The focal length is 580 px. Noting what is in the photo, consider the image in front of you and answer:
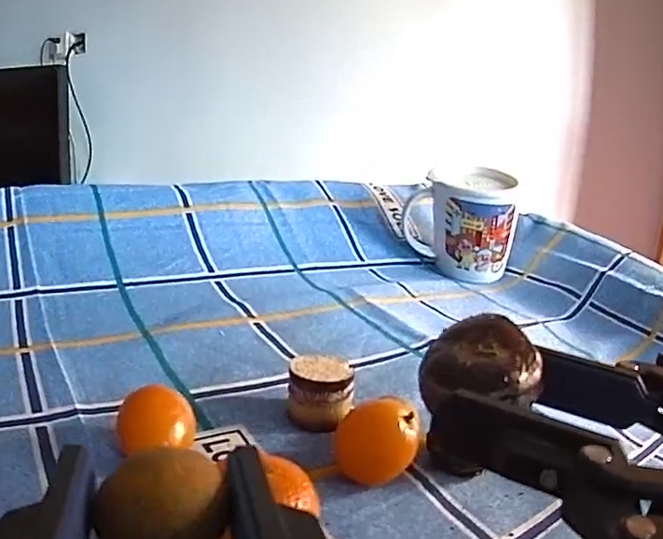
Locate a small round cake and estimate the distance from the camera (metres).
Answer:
(322, 393), 0.269 metres

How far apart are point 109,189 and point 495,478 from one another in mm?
389

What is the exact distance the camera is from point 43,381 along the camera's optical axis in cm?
26.6

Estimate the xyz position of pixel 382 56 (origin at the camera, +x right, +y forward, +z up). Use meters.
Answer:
(0.144, 1.282, 0.494)

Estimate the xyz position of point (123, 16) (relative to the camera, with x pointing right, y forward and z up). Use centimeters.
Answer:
(-57.2, 151.4, 77.7)

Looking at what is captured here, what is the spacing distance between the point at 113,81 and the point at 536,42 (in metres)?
1.20

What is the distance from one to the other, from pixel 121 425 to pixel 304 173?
1.25 meters

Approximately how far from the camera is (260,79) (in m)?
1.41

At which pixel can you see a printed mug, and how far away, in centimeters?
(474, 223), 52.6 centimeters

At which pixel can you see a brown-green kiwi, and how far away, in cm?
(161,507), 9.5 cm

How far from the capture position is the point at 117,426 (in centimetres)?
22.1

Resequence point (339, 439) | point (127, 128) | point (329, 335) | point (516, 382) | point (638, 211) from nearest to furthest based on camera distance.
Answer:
point (516, 382) → point (339, 439) → point (329, 335) → point (638, 211) → point (127, 128)

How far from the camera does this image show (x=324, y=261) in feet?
1.70

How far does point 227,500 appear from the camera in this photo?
10.3cm

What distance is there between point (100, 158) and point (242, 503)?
1.77 metres

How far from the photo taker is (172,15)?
1.46m

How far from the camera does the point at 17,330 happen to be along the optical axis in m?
0.32

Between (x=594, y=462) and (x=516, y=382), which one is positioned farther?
(x=516, y=382)

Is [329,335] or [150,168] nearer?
[329,335]

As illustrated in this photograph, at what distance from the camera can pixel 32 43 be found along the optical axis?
167.7 cm
